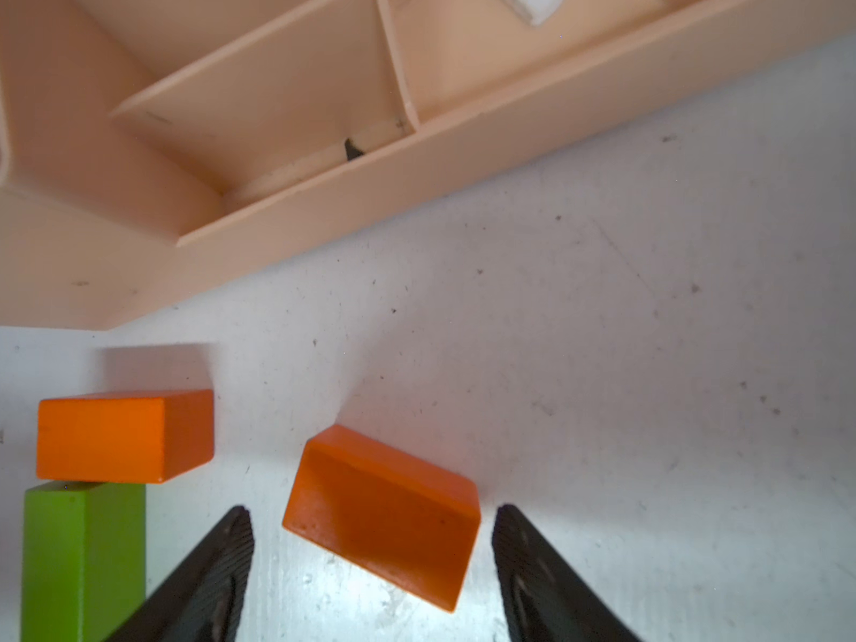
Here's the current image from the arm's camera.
**how much further does the gripper need to advance to be level with the beige organizer at pixel [114, 159]
No need to be exact.**
About 5cm.

**Tell me how to nudge the arm so it's aiming right at the beige organizer at pixel [114, 159]. No need to be exact.**
7cm left; 8cm up.

**I want to know the distance between the gripper fingertips and the skewed orange block at pixel [385, 509]. No need to be exact.**
About 2cm.

